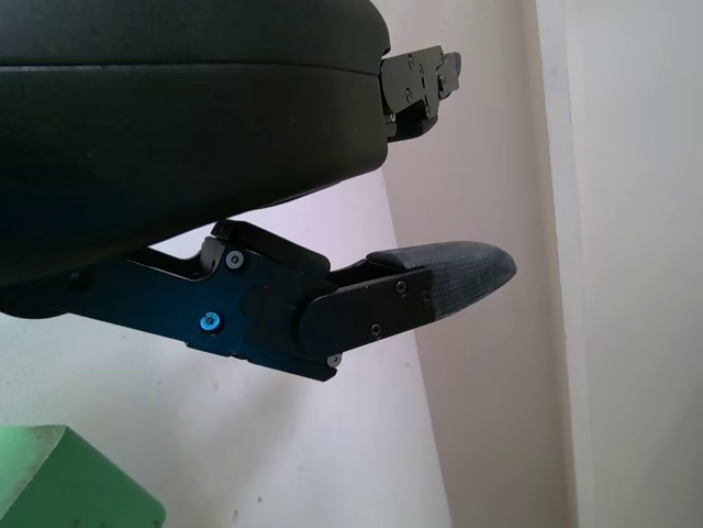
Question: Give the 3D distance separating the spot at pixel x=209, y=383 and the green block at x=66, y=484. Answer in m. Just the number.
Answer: 0.114

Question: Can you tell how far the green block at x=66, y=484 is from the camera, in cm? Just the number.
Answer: 9.9

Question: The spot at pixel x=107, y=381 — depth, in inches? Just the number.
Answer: 6.4

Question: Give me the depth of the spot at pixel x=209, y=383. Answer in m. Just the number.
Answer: 0.212

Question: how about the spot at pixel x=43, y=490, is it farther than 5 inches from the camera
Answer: no

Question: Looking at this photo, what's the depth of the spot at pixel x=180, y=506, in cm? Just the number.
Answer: 18.6

